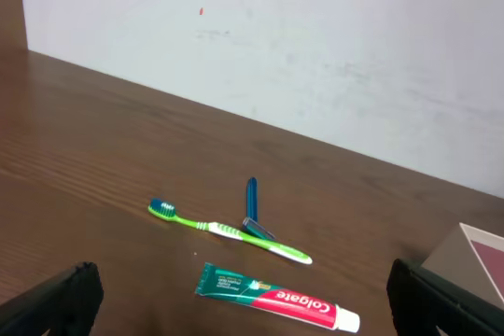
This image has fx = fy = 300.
- Should you shift left or right to be lined up with the toothpaste at [223, 285]?
- Left.
- In this picture, the toothbrush at [161, 208] is left of the gripper or right?
- Left.
